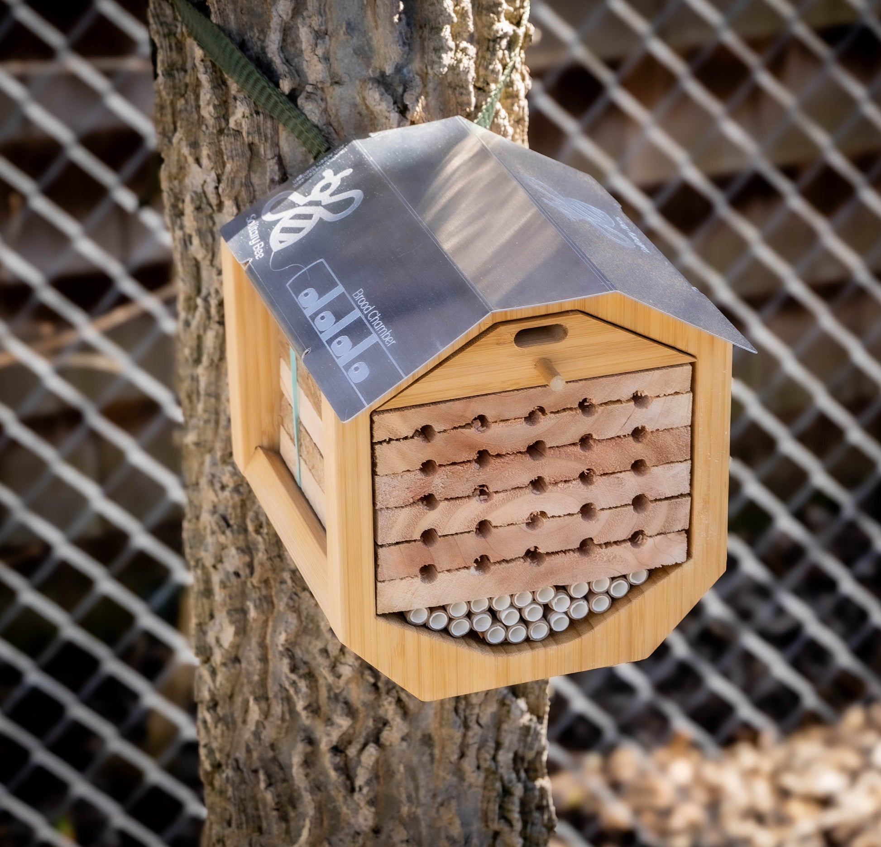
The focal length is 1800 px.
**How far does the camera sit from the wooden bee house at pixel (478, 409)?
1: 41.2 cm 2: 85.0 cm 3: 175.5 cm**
2: 85.0 cm

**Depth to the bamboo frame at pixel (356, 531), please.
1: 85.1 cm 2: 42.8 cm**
1: 85.1 cm

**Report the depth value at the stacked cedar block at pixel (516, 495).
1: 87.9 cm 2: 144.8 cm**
1: 87.9 cm

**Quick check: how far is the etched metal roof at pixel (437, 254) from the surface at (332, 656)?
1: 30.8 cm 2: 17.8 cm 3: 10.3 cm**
1: 30.8 cm

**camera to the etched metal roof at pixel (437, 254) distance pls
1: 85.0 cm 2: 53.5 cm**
1: 85.0 cm

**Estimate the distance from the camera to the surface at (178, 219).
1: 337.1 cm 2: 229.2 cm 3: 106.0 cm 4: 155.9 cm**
3: 106.0 cm

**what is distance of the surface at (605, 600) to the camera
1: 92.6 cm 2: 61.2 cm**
1: 92.6 cm

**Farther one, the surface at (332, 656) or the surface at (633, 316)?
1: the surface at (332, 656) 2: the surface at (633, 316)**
1: the surface at (332, 656)

